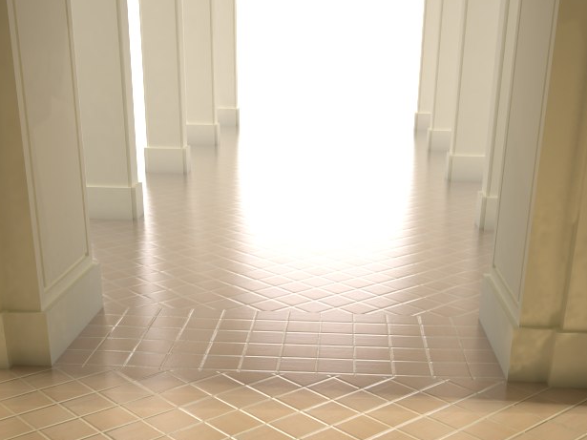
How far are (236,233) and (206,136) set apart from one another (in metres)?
8.45

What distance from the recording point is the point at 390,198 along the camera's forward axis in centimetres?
1333

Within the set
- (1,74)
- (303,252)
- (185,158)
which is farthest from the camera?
(185,158)

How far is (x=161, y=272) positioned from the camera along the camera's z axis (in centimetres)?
901

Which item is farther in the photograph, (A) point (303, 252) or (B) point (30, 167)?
(A) point (303, 252)

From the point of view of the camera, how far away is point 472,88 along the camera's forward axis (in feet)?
48.3

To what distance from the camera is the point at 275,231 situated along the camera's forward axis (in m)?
11.0

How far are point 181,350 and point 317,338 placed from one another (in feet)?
3.81

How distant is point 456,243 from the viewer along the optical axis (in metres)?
10.5

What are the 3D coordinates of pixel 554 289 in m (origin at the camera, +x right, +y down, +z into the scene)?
(1.91, 0.50, 6.10)

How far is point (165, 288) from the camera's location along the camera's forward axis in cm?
844

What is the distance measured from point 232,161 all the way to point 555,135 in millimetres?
11240

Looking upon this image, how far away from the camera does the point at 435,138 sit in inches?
736

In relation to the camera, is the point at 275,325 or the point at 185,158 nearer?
the point at 275,325

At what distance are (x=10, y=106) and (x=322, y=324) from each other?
10.2ft

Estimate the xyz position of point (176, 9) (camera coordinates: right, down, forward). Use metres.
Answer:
(-1.93, -3.41, 14.78)

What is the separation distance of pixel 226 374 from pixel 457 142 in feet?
31.4

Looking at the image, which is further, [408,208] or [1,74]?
[408,208]

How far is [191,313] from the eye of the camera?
7.68 metres

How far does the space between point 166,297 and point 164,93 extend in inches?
296

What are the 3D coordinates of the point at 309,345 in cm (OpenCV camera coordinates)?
(13, 104, 690)

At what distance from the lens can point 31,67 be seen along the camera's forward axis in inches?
249

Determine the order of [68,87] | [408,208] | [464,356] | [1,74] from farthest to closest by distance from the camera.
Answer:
[408,208], [68,87], [464,356], [1,74]
